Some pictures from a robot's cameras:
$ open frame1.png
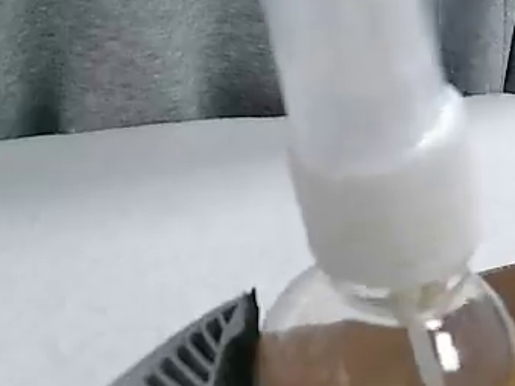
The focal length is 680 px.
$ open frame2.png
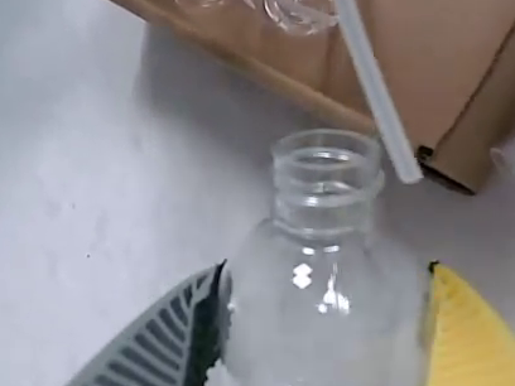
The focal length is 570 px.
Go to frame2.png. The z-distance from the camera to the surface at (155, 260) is 22.6 cm.
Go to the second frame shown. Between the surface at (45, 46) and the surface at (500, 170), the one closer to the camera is the surface at (500, 170).
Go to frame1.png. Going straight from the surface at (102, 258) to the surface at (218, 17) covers 14.6 cm.
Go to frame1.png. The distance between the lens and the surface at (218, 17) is 35.3 cm.
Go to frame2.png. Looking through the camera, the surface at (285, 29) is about 20.6 cm away.
